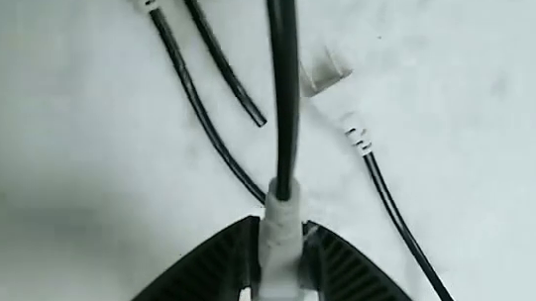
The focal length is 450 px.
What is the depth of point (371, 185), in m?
0.22
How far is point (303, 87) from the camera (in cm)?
20.6
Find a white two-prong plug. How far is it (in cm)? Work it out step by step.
Pixel: (277, 274)
Endpoints: (259, 243), (302, 247)
Span in the image = √((302 - 259)² + (247 - 243)²) = 43 px
True span ≈ 1.2 cm
Distance = focal length · true span / span in the image = 450 · 1.2 / 43 = 12.6 cm
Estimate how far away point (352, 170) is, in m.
0.22
